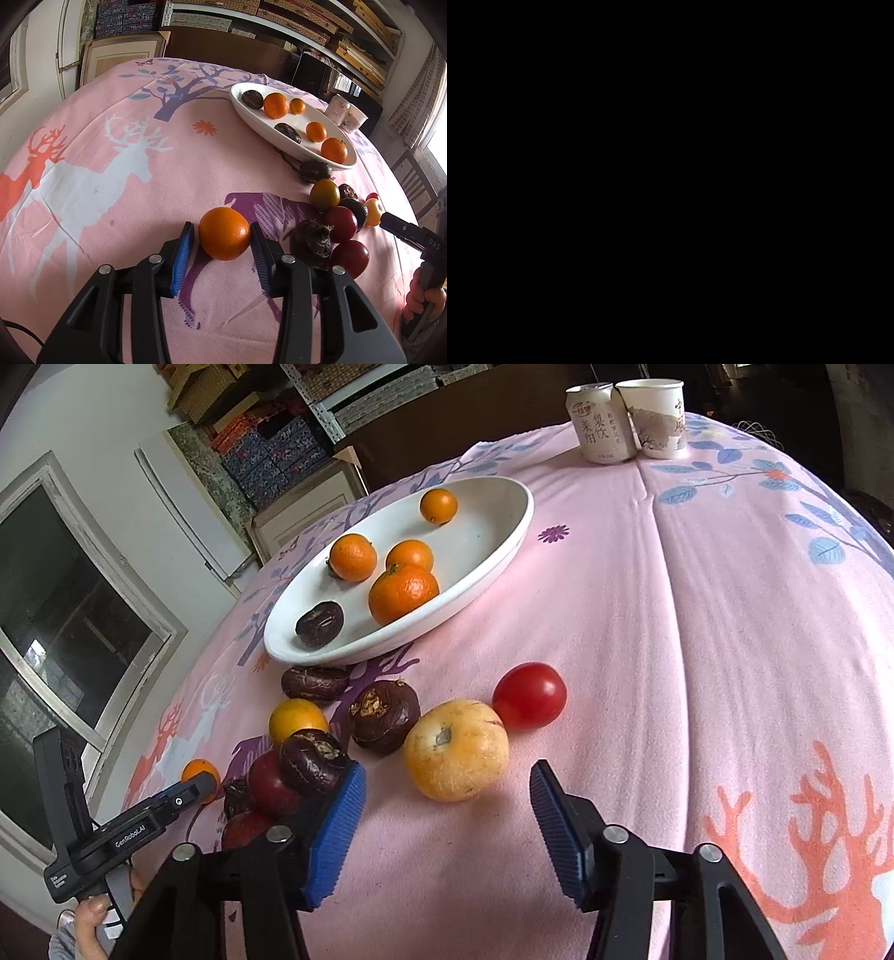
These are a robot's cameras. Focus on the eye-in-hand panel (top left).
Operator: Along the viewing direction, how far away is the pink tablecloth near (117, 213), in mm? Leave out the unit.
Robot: 119
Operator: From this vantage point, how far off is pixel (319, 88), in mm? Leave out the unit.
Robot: 925
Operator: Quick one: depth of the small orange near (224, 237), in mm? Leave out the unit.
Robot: 102
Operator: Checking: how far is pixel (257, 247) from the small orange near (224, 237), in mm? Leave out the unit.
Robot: 21
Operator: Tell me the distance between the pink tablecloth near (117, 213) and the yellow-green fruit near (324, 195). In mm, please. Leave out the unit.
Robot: 194
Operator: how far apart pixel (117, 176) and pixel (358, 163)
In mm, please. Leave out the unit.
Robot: 437
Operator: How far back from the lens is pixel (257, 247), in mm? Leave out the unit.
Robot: 95
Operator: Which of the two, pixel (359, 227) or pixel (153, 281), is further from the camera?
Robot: pixel (359, 227)
